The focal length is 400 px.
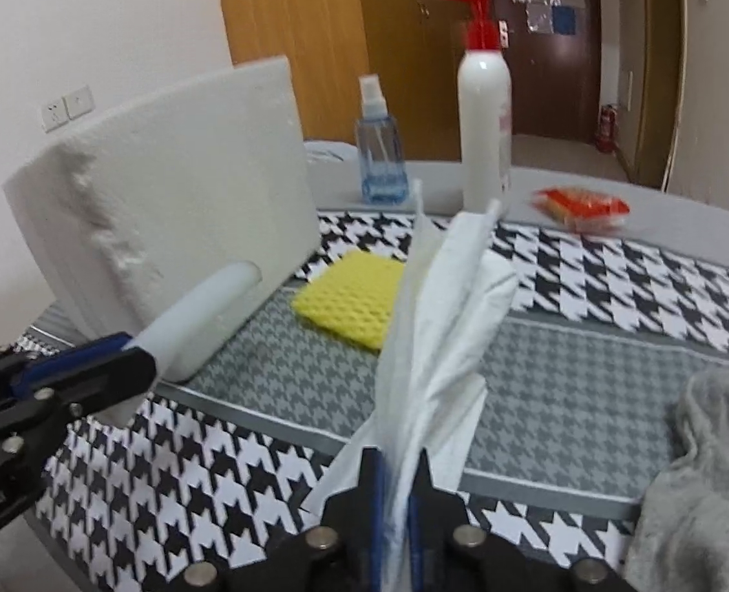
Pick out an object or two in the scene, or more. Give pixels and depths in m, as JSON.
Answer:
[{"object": "grey sock", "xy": [709, 487], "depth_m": 0.108}, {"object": "folded white cloth", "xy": [444, 319], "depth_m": 0.108}]

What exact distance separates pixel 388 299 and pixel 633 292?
0.557 feet

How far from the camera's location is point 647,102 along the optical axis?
182.1 cm

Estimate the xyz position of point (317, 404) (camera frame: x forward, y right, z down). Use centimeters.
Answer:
(19.5, -2.4, 5.5)

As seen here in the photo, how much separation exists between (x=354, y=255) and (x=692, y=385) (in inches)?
8.80

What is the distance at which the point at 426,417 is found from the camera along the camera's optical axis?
0.332 ft

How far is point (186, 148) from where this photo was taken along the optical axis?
19.0 cm

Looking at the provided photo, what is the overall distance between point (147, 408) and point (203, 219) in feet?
0.389

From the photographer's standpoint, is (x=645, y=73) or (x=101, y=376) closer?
(x=101, y=376)

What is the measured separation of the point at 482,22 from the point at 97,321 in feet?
1.161

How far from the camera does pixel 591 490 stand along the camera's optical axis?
13.1cm

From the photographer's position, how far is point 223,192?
22.2 cm

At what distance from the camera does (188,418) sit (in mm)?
201

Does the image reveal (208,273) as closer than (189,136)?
No

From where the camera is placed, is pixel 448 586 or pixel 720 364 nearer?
pixel 448 586

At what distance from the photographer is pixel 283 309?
0.880ft

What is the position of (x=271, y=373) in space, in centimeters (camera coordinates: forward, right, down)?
(21.9, -5.3, 4.3)

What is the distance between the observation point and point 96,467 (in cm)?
17.9
